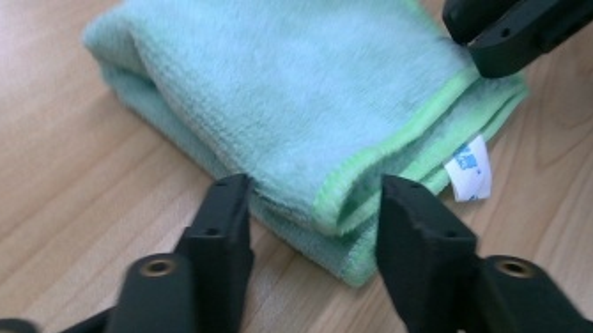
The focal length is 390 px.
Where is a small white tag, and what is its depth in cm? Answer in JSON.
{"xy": [468, 167], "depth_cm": 12.5}
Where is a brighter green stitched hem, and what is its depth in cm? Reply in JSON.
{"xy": [338, 185], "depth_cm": 9.4}
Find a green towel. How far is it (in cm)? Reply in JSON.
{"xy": [314, 94], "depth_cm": 11.8}
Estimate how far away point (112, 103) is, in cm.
14.6
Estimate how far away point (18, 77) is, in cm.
14.8
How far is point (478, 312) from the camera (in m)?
0.066
